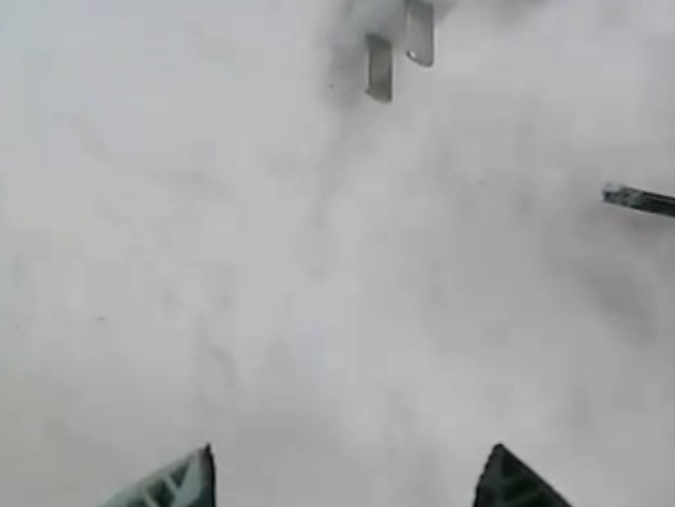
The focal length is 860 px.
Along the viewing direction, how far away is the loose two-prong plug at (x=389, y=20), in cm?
about 17.9 centimetres
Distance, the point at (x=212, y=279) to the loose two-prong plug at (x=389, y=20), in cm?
about 6.3 centimetres
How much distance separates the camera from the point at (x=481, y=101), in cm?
about 17.5 centimetres
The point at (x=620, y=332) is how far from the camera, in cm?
about 16.1 centimetres
